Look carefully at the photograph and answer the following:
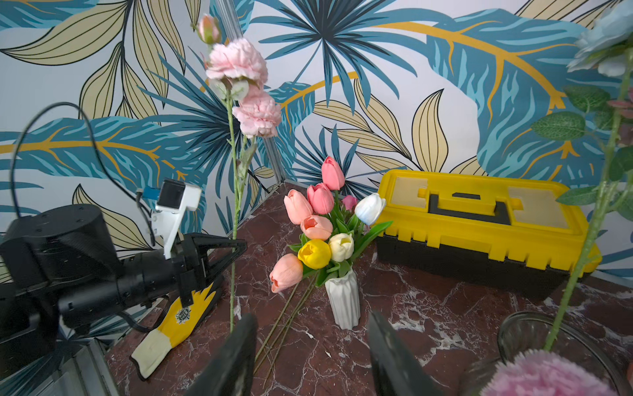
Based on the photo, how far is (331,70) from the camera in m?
0.59

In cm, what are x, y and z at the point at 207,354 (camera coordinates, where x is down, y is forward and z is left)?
(33.7, 50.4, 23.4)

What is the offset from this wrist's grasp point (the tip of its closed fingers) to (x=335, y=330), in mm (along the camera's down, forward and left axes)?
(228, 395, -52)

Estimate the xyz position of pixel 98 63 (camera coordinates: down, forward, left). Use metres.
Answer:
(-0.259, 0.471, 0.452)

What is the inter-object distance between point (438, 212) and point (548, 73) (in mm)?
280

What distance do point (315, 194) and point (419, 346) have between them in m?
0.37

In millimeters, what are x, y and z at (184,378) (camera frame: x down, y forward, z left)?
(368, 478, 273)

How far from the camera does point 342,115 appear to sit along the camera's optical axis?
652 millimetres

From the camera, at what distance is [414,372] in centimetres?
6.2

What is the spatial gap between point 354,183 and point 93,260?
0.67m

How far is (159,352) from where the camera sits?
0.51m

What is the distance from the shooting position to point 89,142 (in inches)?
19.22

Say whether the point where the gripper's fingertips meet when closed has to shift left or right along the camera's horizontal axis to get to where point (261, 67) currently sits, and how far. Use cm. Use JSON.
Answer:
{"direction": "left", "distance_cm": 6.0}

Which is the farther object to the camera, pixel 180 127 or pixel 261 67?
pixel 180 127

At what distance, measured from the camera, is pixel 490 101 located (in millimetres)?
445

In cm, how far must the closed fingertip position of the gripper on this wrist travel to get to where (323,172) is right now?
24.9

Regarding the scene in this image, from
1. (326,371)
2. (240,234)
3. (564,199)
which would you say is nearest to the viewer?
(564,199)

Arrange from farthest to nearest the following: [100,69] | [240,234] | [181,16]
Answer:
1. [240,234]
2. [181,16]
3. [100,69]

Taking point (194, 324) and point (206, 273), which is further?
point (194, 324)

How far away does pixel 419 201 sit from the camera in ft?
1.56

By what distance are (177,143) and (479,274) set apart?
81.1 centimetres

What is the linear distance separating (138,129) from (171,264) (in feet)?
1.43

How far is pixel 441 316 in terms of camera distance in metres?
0.47

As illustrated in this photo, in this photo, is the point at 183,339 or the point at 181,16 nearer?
the point at 183,339

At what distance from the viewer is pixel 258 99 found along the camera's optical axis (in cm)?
28.3

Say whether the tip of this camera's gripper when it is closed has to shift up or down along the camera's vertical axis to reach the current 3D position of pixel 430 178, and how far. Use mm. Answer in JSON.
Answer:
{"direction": "up", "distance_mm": 87}

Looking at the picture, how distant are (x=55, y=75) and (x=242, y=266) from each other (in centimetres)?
55.7
